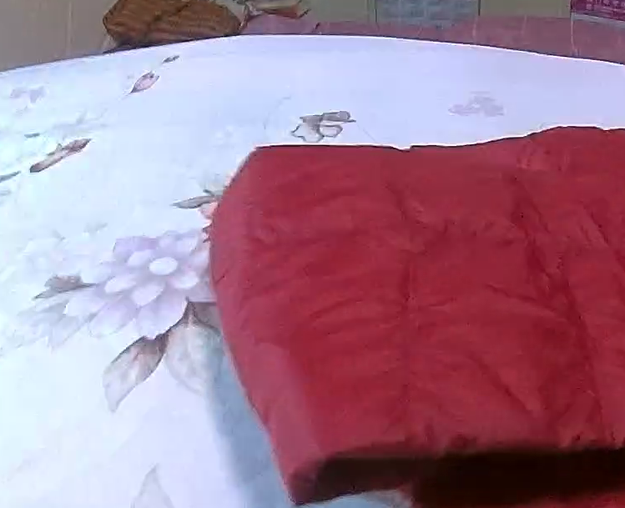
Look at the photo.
**Question:** depth of point x=208, y=58
Answer in centimeters.
**Answer:** Roughly 54.5 centimeters from the viewpoint.

**Question:** depth of point x=150, y=441
Answer in centimeters.
**Answer:** Roughly 19.2 centimeters from the viewpoint.

**Question:** depth of point x=23, y=304
Answer in centimeters.
**Answer:** Roughly 26.4 centimeters from the viewpoint.

